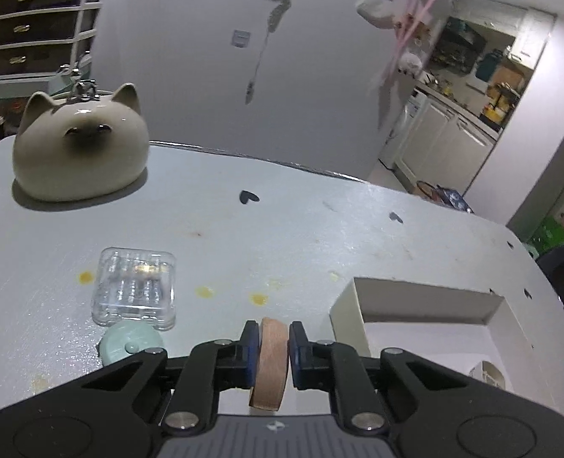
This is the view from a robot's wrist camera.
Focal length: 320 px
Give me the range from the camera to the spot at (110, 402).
about 5.7 centimeters
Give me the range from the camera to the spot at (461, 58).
about 241.1 centimeters
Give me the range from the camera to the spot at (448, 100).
about 212.6 centimeters
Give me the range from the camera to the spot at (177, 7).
about 74.1 centimeters
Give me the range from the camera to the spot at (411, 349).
about 29.2 centimeters
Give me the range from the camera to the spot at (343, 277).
about 34.8 centimeters
